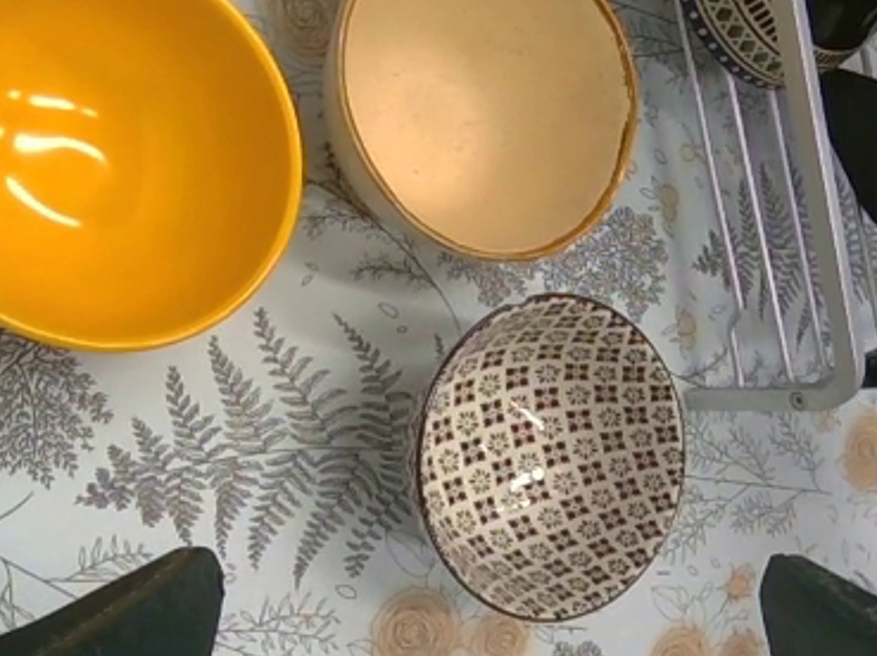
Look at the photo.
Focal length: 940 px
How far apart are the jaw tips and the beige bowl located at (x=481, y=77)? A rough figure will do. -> 25 cm
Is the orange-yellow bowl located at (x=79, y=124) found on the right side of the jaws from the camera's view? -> nope
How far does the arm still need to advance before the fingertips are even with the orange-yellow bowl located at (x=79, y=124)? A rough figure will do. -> 17 cm
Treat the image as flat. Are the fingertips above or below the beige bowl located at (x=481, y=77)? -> below
